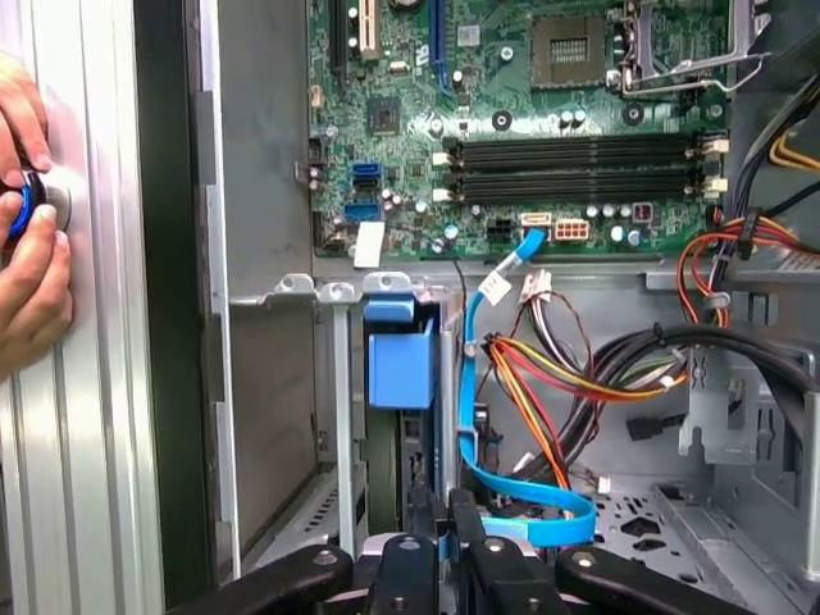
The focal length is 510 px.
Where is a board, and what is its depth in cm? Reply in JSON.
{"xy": [386, 115], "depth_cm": 31.3}
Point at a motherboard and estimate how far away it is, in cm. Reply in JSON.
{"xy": [474, 122], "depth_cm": 30.5}
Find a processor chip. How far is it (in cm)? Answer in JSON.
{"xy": [568, 44], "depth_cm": 29.3}
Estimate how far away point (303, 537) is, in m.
0.233
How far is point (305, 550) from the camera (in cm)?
10.8
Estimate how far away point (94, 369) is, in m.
0.379
